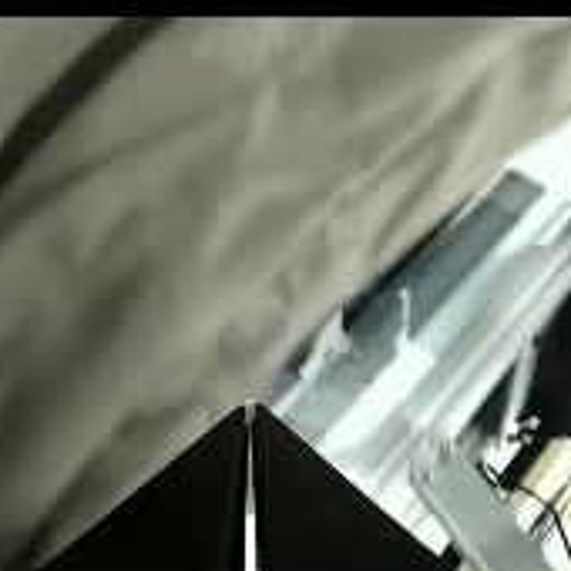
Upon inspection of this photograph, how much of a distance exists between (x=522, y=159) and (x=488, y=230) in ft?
0.13

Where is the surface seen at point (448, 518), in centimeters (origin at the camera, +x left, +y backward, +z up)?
(-8.9, -44.1, -12.7)

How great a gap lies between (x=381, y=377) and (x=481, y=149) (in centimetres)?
11.9

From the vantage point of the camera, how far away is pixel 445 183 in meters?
0.36

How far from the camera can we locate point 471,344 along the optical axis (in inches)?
19.50

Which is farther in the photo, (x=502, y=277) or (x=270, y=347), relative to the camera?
(x=502, y=277)

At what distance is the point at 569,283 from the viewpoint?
21.59 inches

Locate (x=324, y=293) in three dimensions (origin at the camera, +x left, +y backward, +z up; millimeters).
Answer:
(-15, -317, -3)

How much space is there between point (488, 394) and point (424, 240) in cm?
20.3

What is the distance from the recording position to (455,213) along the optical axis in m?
0.38

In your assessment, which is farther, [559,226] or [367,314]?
[559,226]

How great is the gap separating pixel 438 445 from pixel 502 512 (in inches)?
1.98

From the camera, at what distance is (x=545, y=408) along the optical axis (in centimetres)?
60.0

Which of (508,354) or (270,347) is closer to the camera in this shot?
(270,347)

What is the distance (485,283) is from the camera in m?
0.47

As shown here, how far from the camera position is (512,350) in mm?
522

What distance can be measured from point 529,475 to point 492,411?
0.874 ft

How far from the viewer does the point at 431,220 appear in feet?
1.20

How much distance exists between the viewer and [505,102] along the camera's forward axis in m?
0.37

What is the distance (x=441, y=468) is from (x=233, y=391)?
20.8cm

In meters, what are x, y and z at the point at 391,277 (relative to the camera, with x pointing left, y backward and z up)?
(-0.047, -0.360, 0.004)
